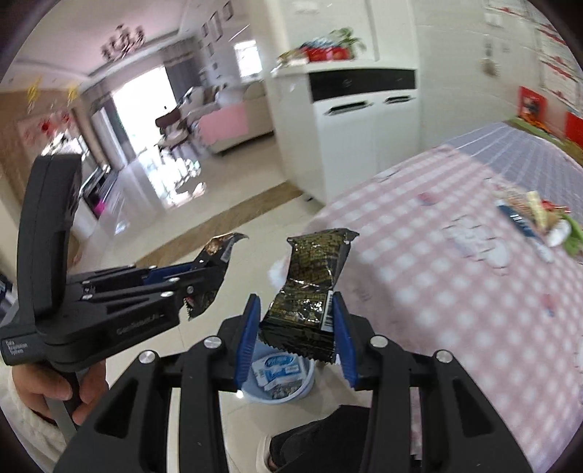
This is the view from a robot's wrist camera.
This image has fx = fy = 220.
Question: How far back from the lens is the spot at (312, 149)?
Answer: Roughly 108.8 centimeters.

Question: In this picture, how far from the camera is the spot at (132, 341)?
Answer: Somewhere near 8.0 centimeters.

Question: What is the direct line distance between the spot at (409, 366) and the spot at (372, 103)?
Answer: I get 127.4 centimeters.

